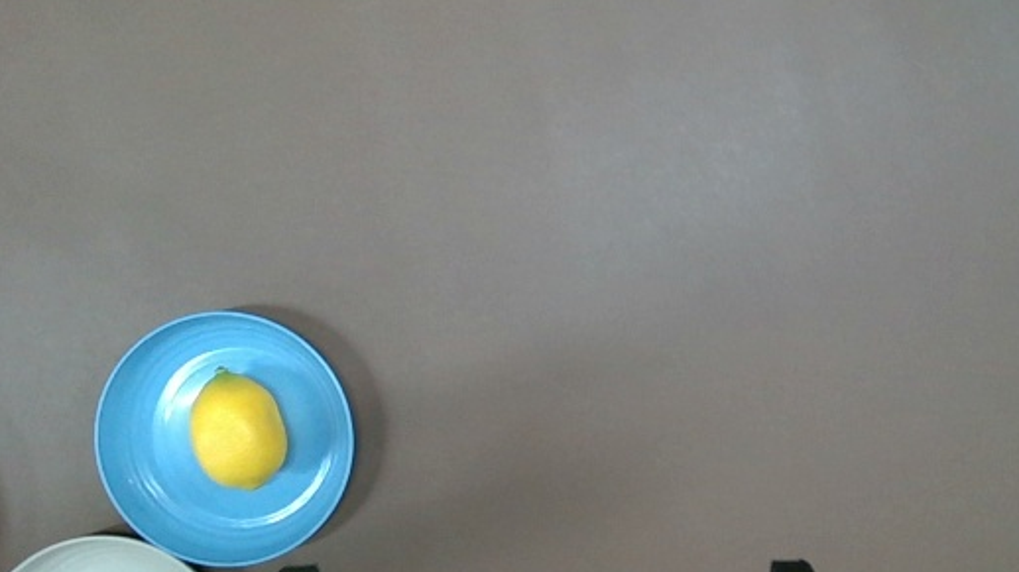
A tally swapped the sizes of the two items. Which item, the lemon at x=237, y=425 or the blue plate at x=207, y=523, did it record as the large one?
the lemon
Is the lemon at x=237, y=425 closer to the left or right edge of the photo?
left
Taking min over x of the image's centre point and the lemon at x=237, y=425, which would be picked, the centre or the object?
the object
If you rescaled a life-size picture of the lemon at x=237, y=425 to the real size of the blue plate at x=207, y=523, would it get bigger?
yes
